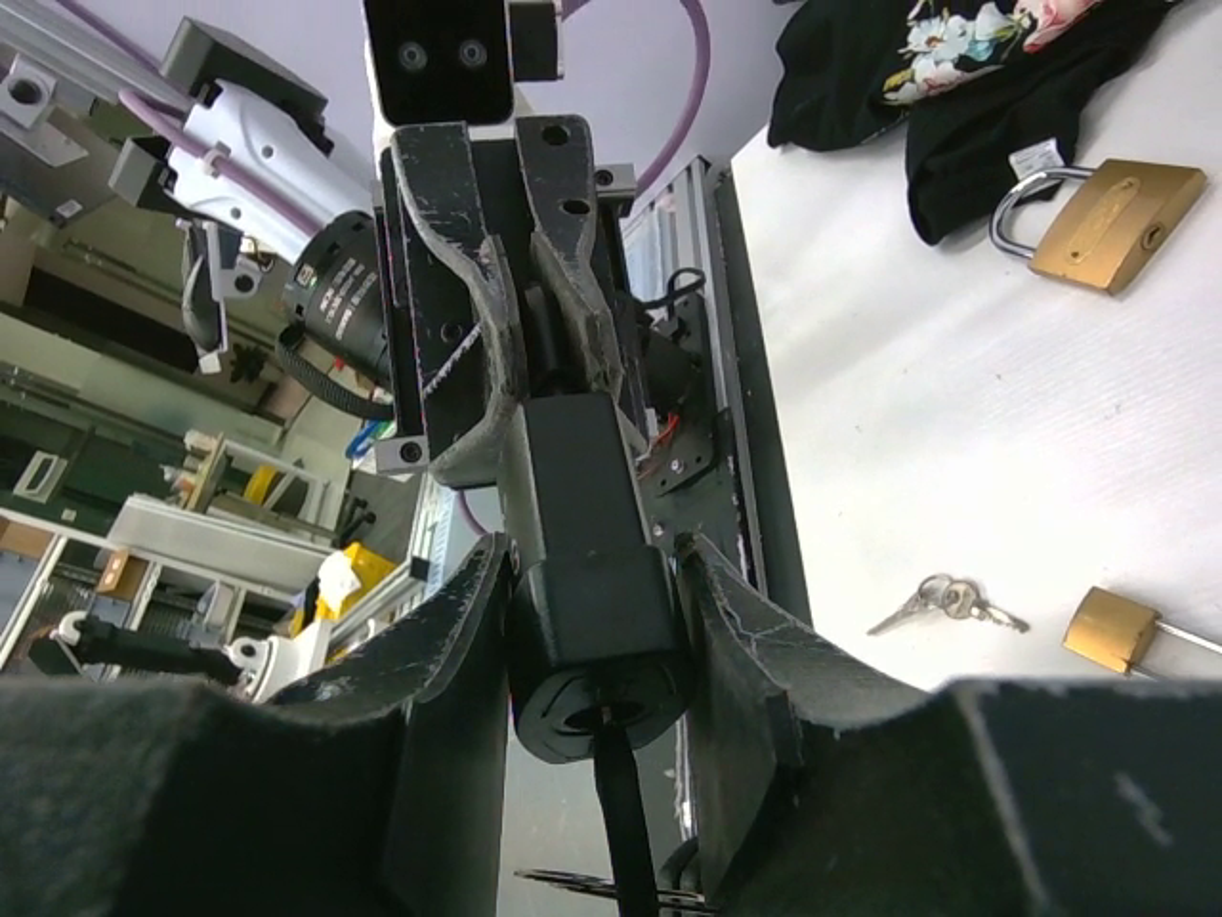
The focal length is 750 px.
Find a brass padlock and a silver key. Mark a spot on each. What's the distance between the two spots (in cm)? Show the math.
Brass padlock: pixel (1121, 214), depth ≈ 36.8 cm
Silver key: pixel (930, 593), depth ≈ 38.6 cm
Gap across the image ≈ 21.1 cm
Depth gap = 38.6 - 36.8 = 1.8 cm
Distance = √(gap across the image² + depth gap²) = √(21.1² + 1.8²) = 21.2 cm
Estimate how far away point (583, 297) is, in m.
0.163
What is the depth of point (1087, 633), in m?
0.310
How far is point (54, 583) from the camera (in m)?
3.310
